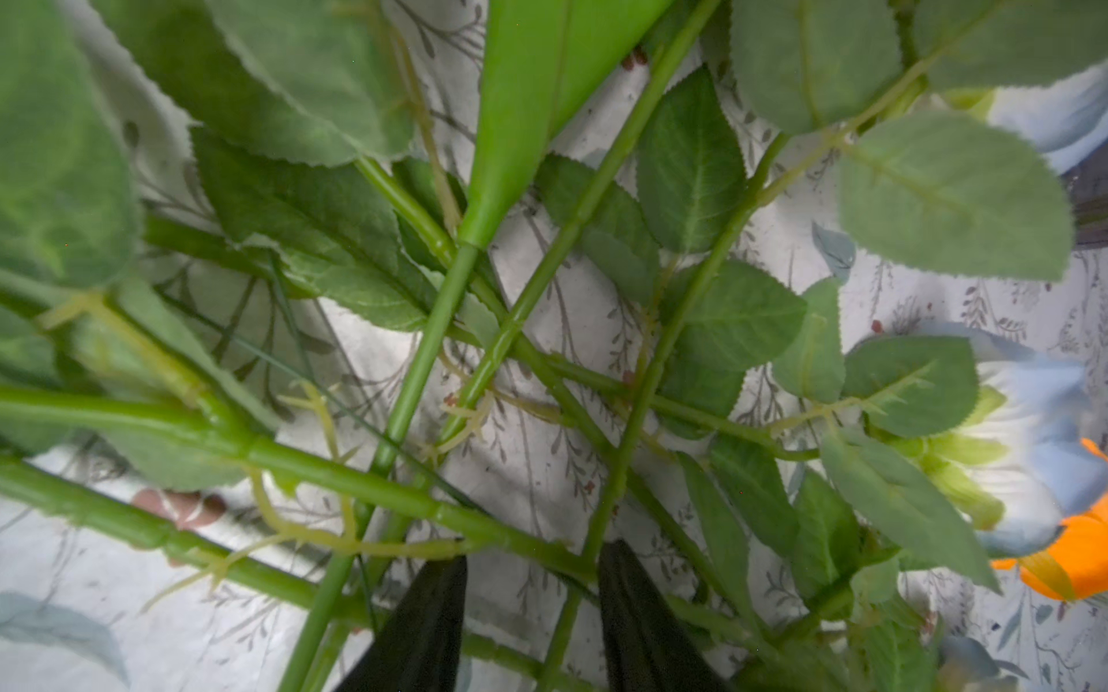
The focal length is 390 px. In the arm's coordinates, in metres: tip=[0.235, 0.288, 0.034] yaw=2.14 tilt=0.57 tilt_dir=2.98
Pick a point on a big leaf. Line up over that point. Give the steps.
Big leaf: at (952, 198)
Spot straight below the gripper: (509, 515)
Error right in the image ≈ 0.090 m
Error up in the image ≈ 0.083 m
Image right, in the arm's axes = (cos(yaw), sin(yaw)) = (cos(2.14), sin(2.14)) = (-0.539, 0.842)
Image up, in the arm's axes = (-sin(yaw), cos(yaw)) = (-0.842, -0.539)
Move = error right * image right + error up * image up = 0.090 * (-0.539, 0.842) + 0.083 * (-0.842, -0.539) = (-0.118, 0.031) m
Goal = tip + move = (0.235, 0.288) + (-0.118, 0.031) = (0.117, 0.319) m
Length of the move = sqrt((-0.118)^2 + 0.031^2) = 0.122 m
Lined up before the move (within 0.02 m)? 0.122 >= 0.02, so no
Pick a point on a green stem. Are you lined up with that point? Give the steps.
Green stem: at (82, 503)
Spot straight below the gripper: (509, 515)
Error right in the image ≈ -0.088 m
Error up in the image ≈ 0.023 m
Image right, in the arm's axes = (cos(yaw), sin(yaw)) = (cos(2.14), sin(2.14)) = (-0.539, 0.842)
Image up, in the arm's axes = (-sin(yaw), cos(yaw)) = (-0.842, -0.539)
Move = error right * image right + error up * image up = -0.088 * (-0.539, 0.842) + 0.023 * (-0.842, -0.539) = (0.028, -0.086) m
Goal = tip + move = (0.235, 0.288) + (0.028, -0.086) = (0.263, 0.202) m
Length of the move = sqrt(0.028^2 + (-0.086)^2) = 0.090 m
Lined up (within 0.02 m)? 0.090 >= 0.02, so no
